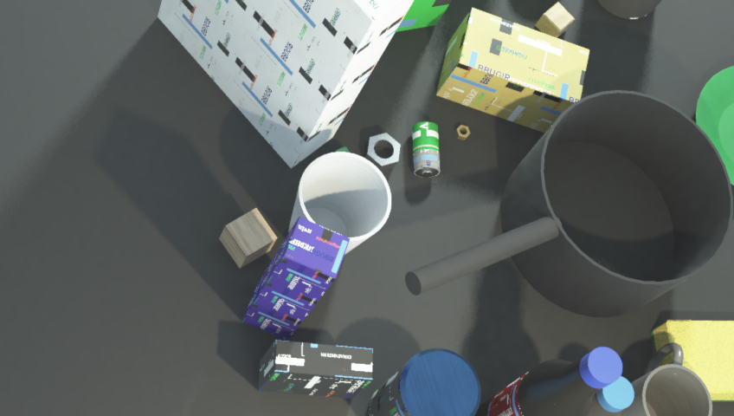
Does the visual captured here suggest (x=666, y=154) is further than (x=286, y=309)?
Yes

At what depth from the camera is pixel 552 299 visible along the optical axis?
4.456ft

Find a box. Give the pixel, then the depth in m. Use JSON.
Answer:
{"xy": [296, 278], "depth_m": 1.138}

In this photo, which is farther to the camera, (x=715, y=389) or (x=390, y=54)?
(x=390, y=54)

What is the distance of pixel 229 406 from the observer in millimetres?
1238

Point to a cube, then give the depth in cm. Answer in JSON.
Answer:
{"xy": [555, 21], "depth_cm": 145.8}

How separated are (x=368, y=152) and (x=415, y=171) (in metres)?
0.05

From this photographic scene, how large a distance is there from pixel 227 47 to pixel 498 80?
273mm

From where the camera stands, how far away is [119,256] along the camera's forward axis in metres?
1.26

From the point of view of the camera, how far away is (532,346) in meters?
1.34

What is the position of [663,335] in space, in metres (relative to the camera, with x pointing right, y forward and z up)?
(0.293, 1.353, -0.126)

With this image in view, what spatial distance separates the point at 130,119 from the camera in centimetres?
131.5

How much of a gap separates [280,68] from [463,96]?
24.6 centimetres

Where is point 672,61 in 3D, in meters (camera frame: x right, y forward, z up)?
(0.338, 1.514, 0.162)

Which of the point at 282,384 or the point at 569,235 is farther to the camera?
the point at 569,235

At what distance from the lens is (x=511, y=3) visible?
4.867 feet

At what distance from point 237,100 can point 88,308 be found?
0.25 meters

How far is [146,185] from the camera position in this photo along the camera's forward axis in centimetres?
129.5

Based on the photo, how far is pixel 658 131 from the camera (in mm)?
1386
